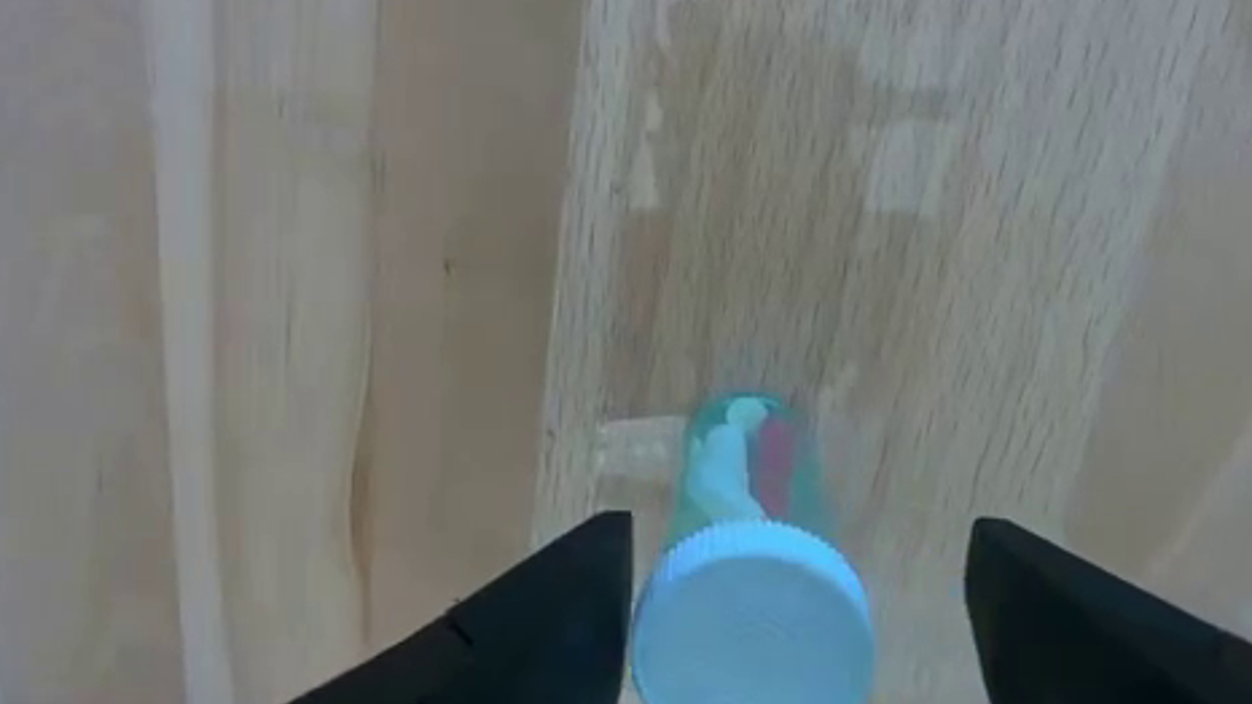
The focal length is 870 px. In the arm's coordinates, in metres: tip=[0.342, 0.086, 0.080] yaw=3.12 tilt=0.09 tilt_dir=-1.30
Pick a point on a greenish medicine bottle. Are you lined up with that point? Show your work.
Greenish medicine bottle: at (753, 619)
Spot straight below the gripper: (805, 557)
Error right in the image ≈ -0.007 m
Error up in the image ≈ 0.001 m
Image right, in the arm's axes = (cos(yaw), sin(yaw)) = (cos(3.12), sin(3.12)) = (-1.000, 0.022)
Image up, in the arm's axes = (-sin(yaw), cos(yaw)) = (-0.022, -1.000)
Move = error right * image right + error up * image up = -0.007 * (-1.000, 0.022) + 0.001 * (-0.022, -1.000) = (0.007, -0.001) m
New position = tip + move = (0.342, 0.086) + (0.007, -0.001) = (0.349, 0.085) m
Distance to move = sqrt(0.007^2 + (-0.001)^2) = 0.007 m
Lined up (within 0.02 m)? 0.007 < 0.02, so yes
